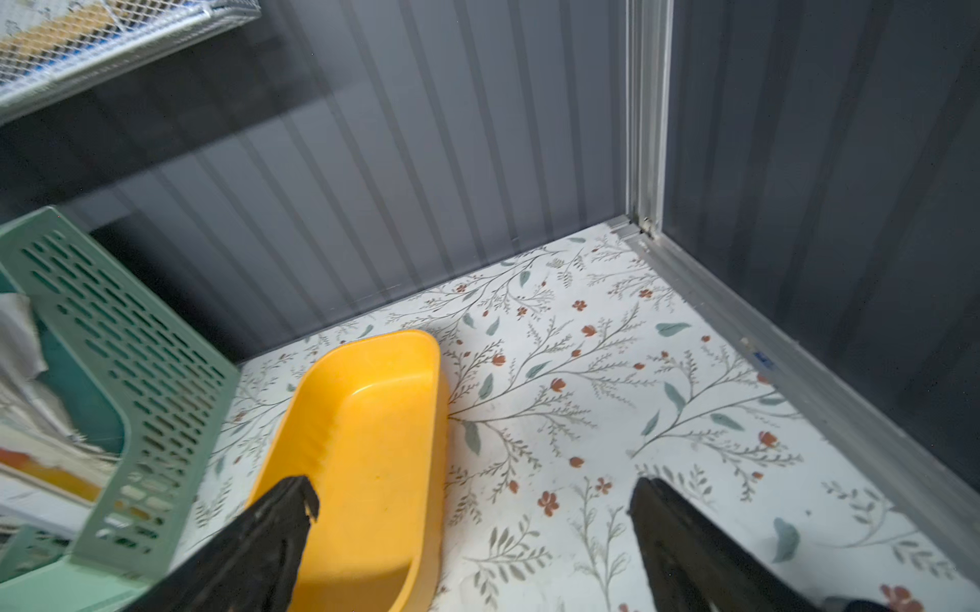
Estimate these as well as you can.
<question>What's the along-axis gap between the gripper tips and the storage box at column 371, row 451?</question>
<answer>Close to 19.7 cm.</answer>
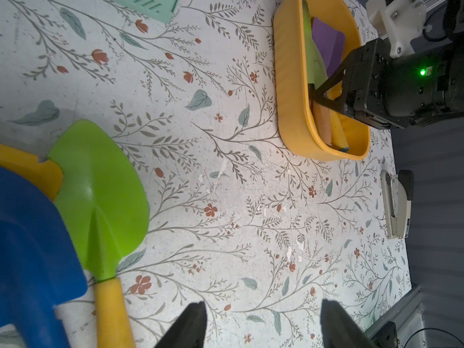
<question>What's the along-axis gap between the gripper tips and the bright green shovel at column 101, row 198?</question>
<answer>Close to 8.2 cm.</answer>
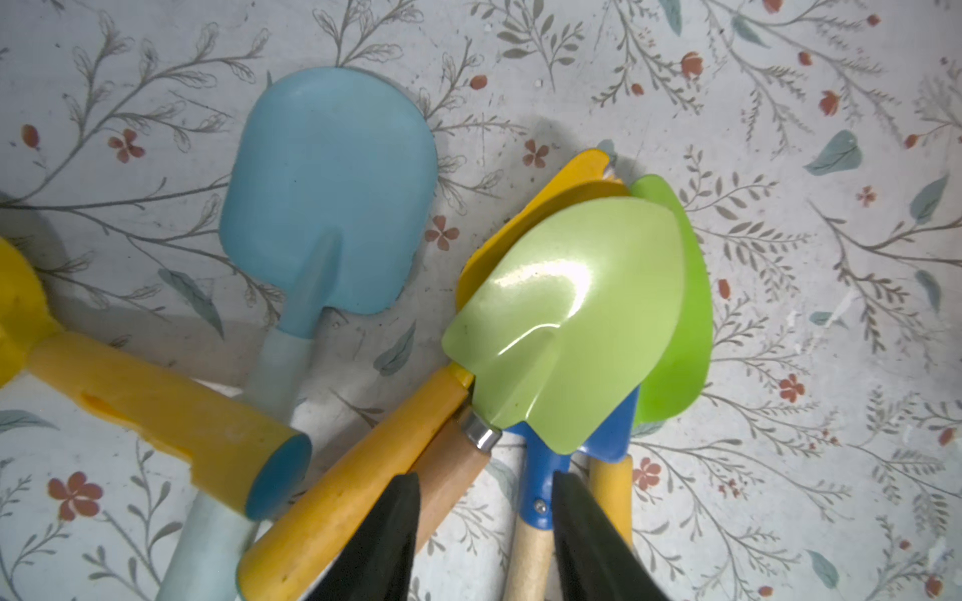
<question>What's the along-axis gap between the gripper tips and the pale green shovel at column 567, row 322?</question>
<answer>Close to 4.9 cm.</answer>
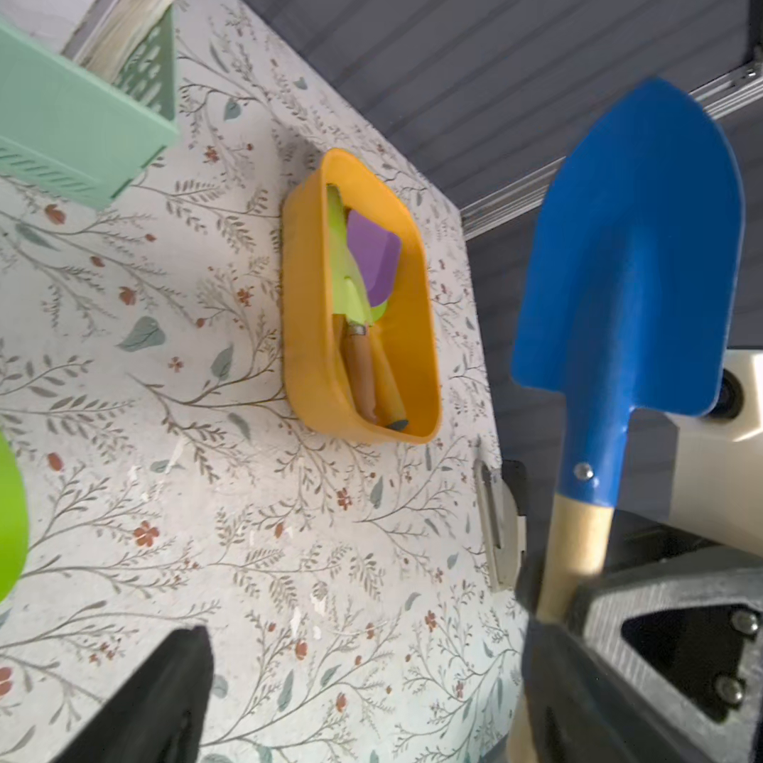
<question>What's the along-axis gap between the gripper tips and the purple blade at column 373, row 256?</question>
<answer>Close to 42.8 cm.</answer>
